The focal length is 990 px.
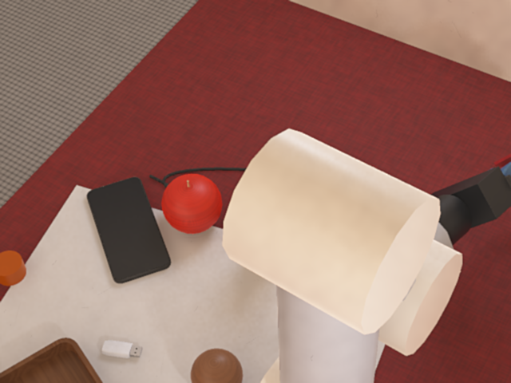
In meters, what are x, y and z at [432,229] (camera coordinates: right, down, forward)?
(0.130, 0.028, 0.730)

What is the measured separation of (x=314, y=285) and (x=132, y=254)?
0.549 m

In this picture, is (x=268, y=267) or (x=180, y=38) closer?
(x=268, y=267)

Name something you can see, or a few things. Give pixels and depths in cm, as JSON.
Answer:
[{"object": "phone", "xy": [128, 230], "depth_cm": 122.4}]

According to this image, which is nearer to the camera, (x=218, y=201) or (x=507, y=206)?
(x=507, y=206)

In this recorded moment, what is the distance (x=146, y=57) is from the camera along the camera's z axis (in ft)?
4.676

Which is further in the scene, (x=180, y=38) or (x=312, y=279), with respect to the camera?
(x=180, y=38)

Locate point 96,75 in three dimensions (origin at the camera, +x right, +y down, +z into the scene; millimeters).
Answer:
(-378, -276, 2353)

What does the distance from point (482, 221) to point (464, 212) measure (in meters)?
0.023

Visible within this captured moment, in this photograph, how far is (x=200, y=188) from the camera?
1.183 m

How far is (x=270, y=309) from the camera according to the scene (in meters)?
1.150

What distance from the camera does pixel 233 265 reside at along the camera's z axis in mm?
1192

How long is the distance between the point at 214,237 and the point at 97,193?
0.166 meters

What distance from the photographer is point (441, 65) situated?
54.33 inches

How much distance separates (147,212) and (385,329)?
0.424m

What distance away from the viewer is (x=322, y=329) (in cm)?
75.7

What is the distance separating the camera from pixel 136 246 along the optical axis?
120.8cm

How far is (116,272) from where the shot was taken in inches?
46.69
